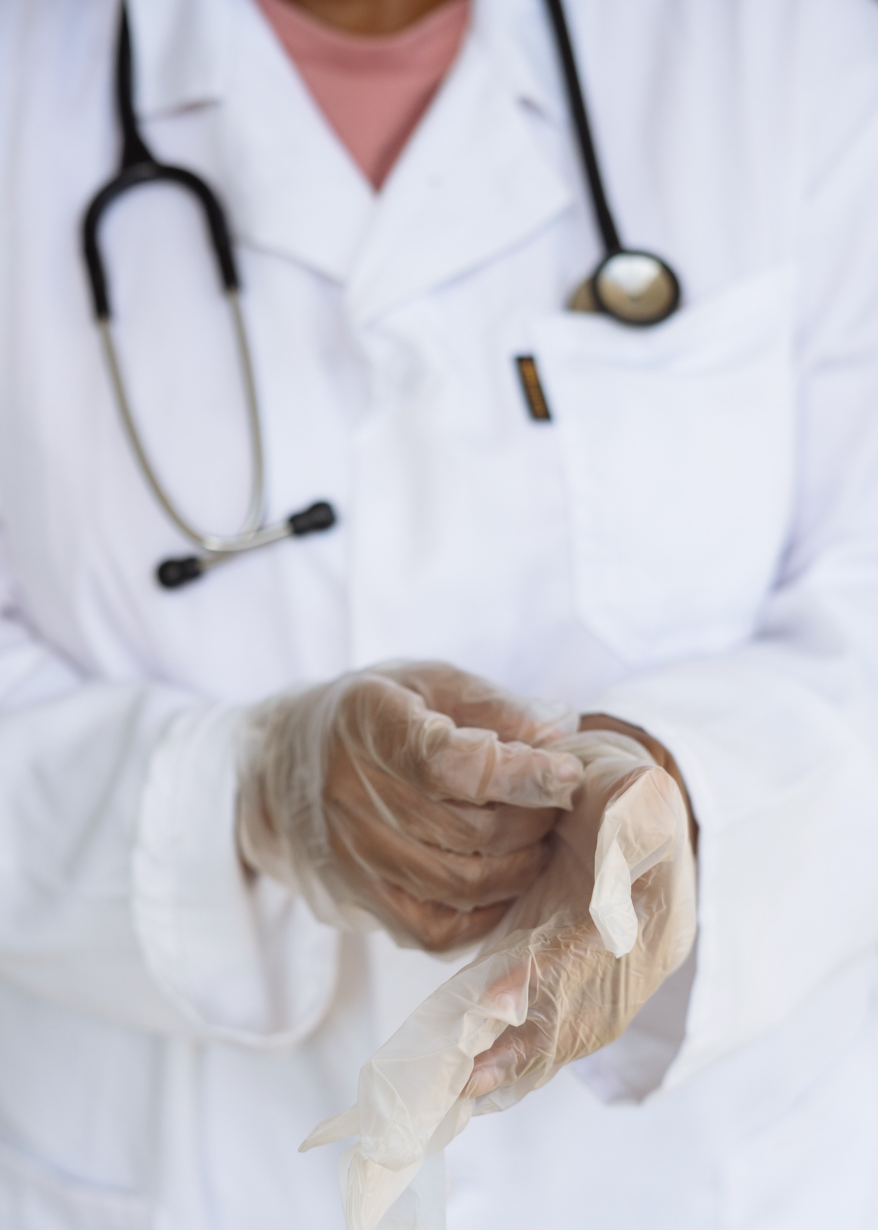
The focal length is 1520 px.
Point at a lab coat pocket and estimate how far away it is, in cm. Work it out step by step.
Pixel: (675, 464)
Endpoints: (660, 659), (686, 309)
Size in the image = √((686 - 660)² + (659 - 309)²) = 351 px
Actual size ≈ 15.3 cm
Depth = focal length · actual size / size in the image = 1520 · 15.3 / 351 = 66.3 cm
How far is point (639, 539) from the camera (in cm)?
65.1
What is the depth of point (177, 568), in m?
0.649
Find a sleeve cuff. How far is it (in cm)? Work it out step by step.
Pixel: (217, 904)
Endpoints: (170, 725), (268, 1047)
Size in the image = √((268 - 170)² + (1047 - 725)²) = 337 px
Actual size ≈ 13.4 cm
Depth = focal length · actual size / size in the image = 1520 · 13.4 / 337 = 60.4 cm
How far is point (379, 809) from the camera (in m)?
0.534
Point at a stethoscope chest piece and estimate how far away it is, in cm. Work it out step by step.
Pixel: (630, 289)
Endpoints: (573, 292), (679, 288)
Size in the image = √((679 - 573)² + (292 - 288)²) = 106 px
Actual size ≈ 4.6 cm
Depth = focal length · actual size / size in the image = 1520 · 4.6 / 106 = 66.0 cm
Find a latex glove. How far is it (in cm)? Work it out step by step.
Pixel: (406, 798)
Endpoints: (241, 798), (571, 801)
Size in the image = √((571 - 241)² + (801 - 798)²) = 330 px
Actual size ≈ 11.5 cm
Depth = focal length · actual size / size in the image = 1520 · 11.5 / 330 = 53.0 cm
